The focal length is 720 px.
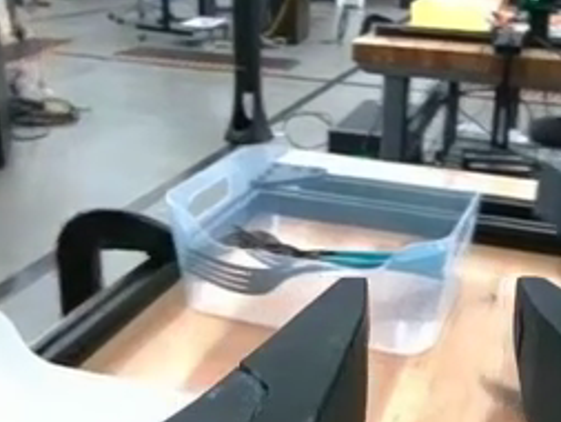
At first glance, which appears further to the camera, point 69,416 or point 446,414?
point 446,414

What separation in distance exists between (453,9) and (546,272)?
144.0cm

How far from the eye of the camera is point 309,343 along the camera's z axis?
8.1cm

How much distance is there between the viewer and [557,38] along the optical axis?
1.562 m

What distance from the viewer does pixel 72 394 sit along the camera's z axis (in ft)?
1.168

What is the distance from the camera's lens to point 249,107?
368.5cm

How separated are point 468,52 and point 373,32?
27.5 cm

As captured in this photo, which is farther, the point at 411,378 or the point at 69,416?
the point at 411,378

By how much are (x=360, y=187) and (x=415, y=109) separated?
1336 mm

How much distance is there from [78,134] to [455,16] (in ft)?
8.518

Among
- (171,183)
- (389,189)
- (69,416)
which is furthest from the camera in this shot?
(171,183)

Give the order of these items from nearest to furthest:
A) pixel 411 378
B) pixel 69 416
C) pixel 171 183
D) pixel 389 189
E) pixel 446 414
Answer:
pixel 69 416 < pixel 446 414 < pixel 411 378 < pixel 389 189 < pixel 171 183

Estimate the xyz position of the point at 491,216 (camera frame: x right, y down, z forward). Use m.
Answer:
(0.189, 0.005, 0.623)

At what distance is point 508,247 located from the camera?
1.963ft

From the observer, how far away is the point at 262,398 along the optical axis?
0.068 meters

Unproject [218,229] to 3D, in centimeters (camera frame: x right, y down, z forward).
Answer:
(-4.5, 1.4, 56.3)

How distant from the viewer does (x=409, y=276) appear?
0.445 meters

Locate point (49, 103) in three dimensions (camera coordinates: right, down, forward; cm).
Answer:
(-122.4, -58.7, 407.7)

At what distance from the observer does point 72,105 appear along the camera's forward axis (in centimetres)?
423.9

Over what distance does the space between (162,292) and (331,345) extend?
0.466 meters

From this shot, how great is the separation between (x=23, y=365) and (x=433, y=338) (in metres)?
0.243

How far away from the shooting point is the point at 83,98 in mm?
4492
